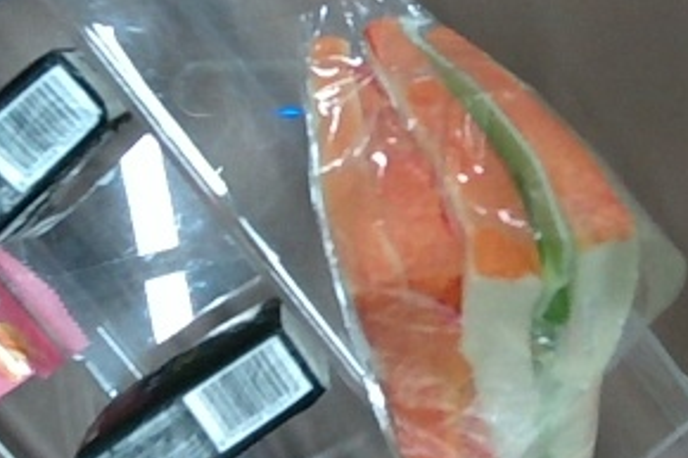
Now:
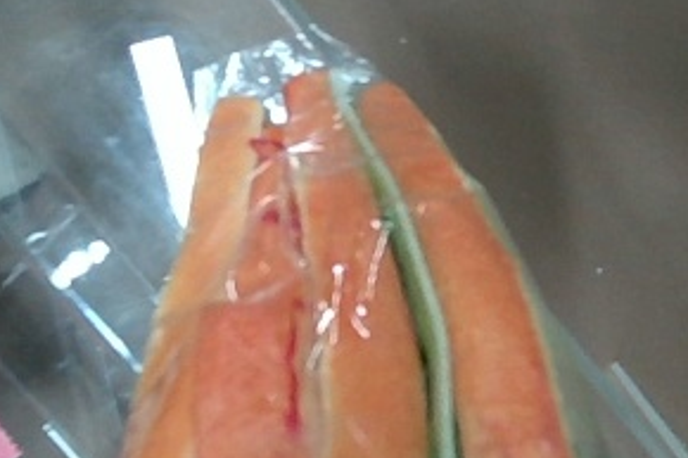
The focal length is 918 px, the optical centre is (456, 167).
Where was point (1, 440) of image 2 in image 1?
[71, 331]
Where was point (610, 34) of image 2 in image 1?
[591, 15]
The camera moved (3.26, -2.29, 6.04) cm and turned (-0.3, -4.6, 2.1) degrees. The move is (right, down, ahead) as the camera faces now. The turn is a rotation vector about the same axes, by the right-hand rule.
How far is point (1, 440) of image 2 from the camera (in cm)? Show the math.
In image 1: (71, 331)
Lens distortion: small
With the camera's turn undone = (71, 331) rotated by (0.3, 4.6, -2.1) degrees = (161, 334)
Disparity in x = 161 - 1 = 160 px
Pixels from centre = 161 - 456 = -295 px
Depth = (focal length * move right - pixels from centre * move ahead) / disparity = (918 * 3.26 - (-295) * 6.04) / 160 = (2992.68 - (-1781.8)) / 160 = 4774.48 / 160 = 29.8 cm
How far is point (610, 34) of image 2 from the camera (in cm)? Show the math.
In image 1: (591, 15)
Lens distortion: small
With the camera's turn undone = (591, 15) rotated by (0.3, 4.6, -2.1) degrees = (662, 1)
Disparity in x = 662 - 610 = 52 px
Pixels from centre = 662 - 456 = 206 px
Depth = (focal length * move right - pixels from centre * move ahead) / disparity = (918 * 3.26 - 206 * 6.04) / 52 = (2992.68 - 1244.24) / 52 = 1748.44 / 52 = 33.6 cm
